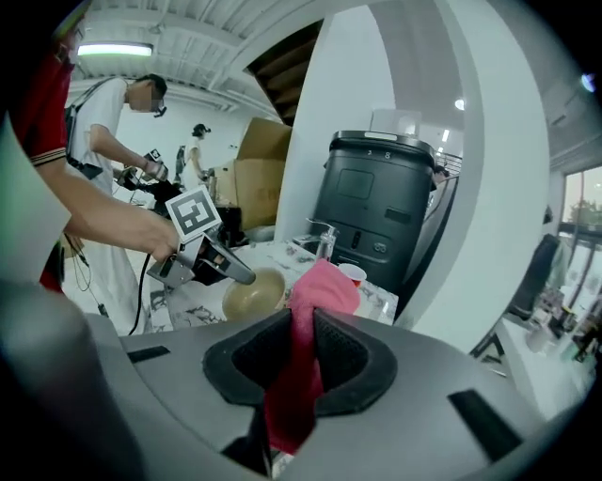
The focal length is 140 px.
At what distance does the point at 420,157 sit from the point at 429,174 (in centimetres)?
8.5

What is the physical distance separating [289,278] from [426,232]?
90.8cm

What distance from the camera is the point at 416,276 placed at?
691 mm

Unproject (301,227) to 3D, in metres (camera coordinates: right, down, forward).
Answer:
(-0.013, -0.083, 1.004)

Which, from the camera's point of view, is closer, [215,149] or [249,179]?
[249,179]

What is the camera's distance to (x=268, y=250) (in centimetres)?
49.9

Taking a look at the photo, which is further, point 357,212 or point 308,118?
point 308,118

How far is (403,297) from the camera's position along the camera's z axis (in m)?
0.742

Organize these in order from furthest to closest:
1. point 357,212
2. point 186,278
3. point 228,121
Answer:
point 228,121 > point 357,212 > point 186,278

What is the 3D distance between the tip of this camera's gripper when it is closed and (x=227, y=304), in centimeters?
17.4

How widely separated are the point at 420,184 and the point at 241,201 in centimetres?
96.3

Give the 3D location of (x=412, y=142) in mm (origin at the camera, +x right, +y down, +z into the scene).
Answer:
(420, -375, 401)

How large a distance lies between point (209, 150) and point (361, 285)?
3.603m

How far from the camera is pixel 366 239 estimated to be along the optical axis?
24.18 inches

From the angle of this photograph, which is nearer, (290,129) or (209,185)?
(290,129)

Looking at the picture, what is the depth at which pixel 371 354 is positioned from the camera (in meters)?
0.049

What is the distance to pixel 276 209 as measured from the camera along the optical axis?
1.028 m

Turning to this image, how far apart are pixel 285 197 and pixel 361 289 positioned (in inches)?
27.00

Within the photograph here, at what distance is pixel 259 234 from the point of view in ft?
3.633

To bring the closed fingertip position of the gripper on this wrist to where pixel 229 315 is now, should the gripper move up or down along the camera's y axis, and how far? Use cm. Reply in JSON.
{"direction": "down", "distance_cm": 7.2}

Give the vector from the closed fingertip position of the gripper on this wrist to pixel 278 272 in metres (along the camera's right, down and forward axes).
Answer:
(-0.037, 0.007, 0.143)

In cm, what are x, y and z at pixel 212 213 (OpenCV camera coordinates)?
(-13.4, -3.8, 18.6)

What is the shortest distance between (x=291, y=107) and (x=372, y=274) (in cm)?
268.7

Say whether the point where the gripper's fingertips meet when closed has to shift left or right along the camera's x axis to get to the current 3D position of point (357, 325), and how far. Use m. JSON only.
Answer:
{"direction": "right", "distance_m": 0.040}

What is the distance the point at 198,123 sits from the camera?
1.976 meters

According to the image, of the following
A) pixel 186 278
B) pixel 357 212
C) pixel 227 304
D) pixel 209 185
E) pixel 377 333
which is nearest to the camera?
pixel 377 333

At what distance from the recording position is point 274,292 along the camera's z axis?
0.819 ft
